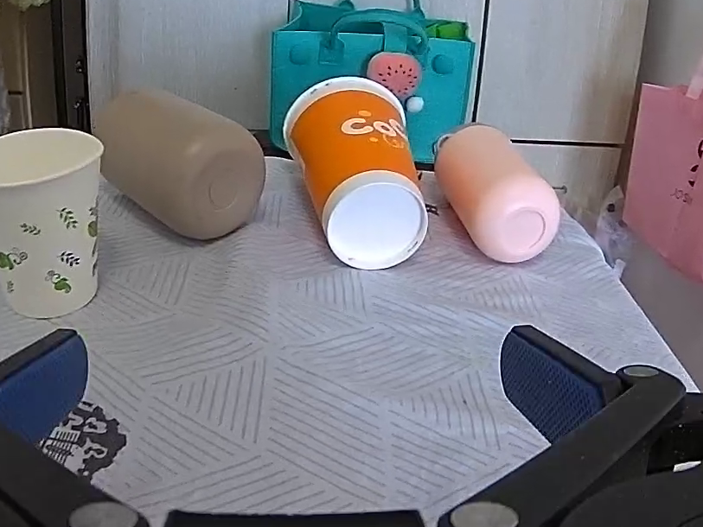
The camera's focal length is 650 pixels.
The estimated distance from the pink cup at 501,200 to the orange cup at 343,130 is 10.6 centimetres.
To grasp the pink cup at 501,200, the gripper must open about 5.5 centimetres.
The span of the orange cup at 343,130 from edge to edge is 6.7 centimetres.
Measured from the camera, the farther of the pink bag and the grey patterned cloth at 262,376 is the pink bag.
